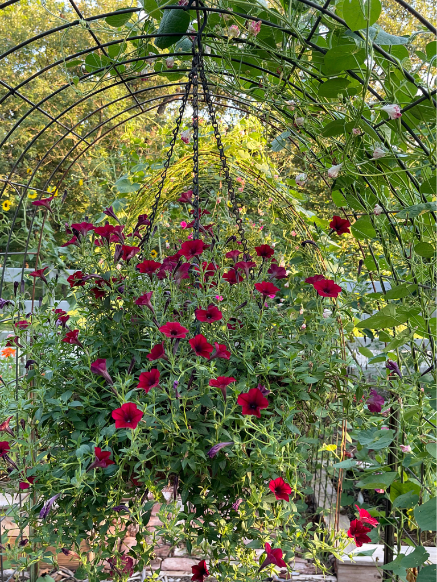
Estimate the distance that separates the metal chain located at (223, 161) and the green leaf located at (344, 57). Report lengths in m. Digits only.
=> 0.36
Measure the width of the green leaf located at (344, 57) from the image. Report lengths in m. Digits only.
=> 0.08
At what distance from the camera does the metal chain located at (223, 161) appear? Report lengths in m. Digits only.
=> 1.37
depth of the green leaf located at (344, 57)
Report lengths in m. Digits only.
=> 1.12
